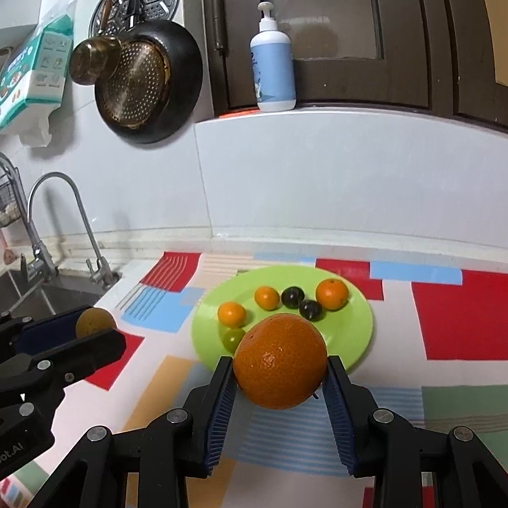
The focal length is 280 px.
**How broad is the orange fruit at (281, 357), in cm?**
3.5 cm, roughly.

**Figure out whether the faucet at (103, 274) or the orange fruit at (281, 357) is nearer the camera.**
I'd say the orange fruit.

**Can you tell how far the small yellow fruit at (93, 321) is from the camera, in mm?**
About 121 mm.

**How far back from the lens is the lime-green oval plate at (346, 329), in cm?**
The camera is 31.5 cm from the lime-green oval plate at (346, 329).

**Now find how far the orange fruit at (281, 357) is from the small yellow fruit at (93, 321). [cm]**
I'd say 10.1 cm.

